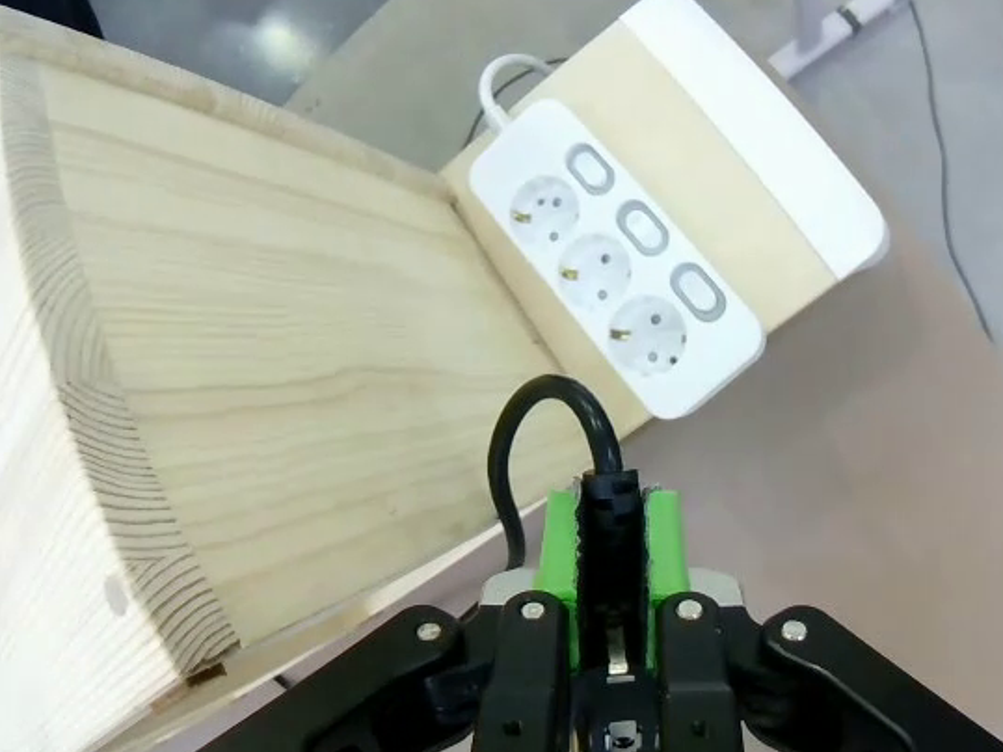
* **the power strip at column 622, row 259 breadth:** 7 centimeters.
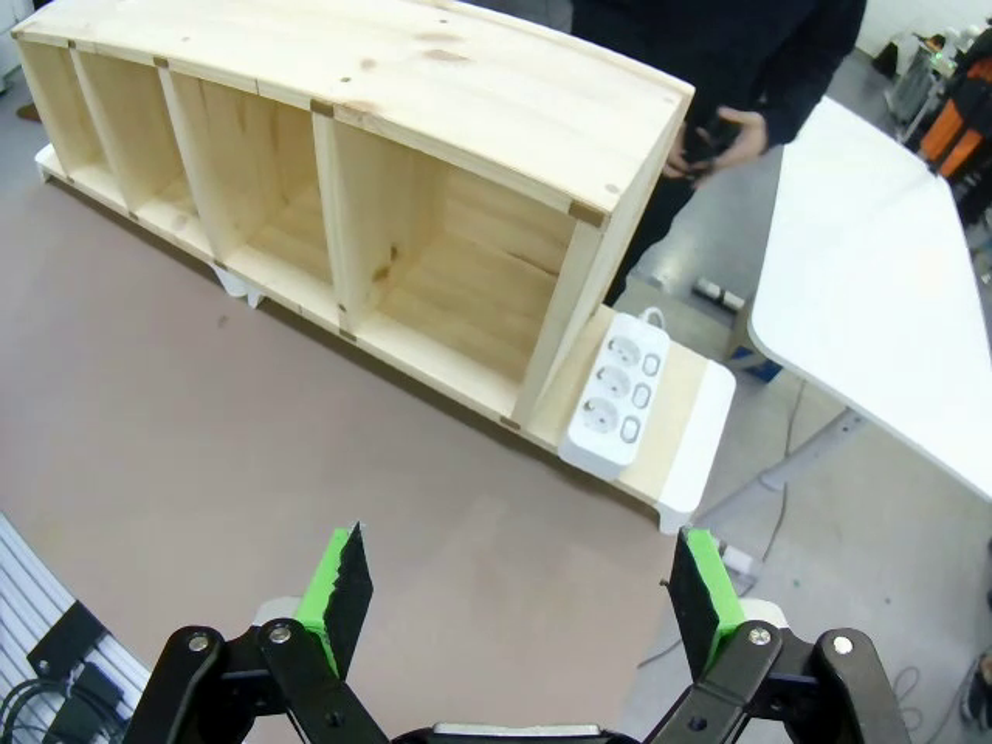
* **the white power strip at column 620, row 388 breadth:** 7 centimeters.
